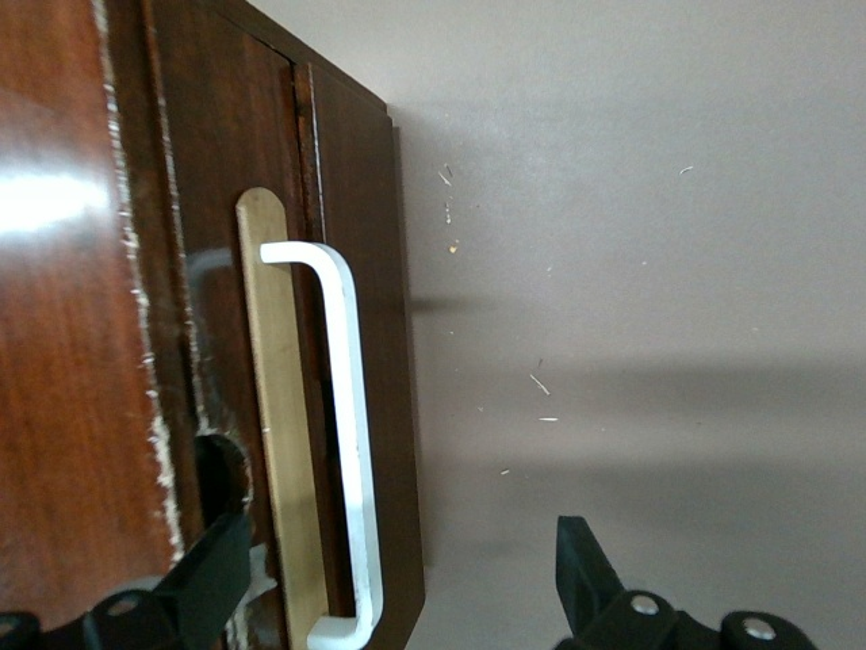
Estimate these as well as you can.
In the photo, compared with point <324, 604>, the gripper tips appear higher.
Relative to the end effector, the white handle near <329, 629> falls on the left.
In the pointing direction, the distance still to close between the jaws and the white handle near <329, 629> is 40mm.
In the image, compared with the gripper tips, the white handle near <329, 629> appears lower.
